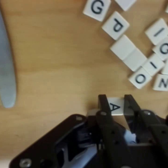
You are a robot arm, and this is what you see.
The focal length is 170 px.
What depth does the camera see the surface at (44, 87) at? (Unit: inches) 7.1
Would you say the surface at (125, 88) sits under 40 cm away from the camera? yes
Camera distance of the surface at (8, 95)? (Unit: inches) 7.0
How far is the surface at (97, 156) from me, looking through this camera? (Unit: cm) 8.8
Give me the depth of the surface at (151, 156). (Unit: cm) 8.7
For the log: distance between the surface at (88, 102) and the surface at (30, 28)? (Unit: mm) 96
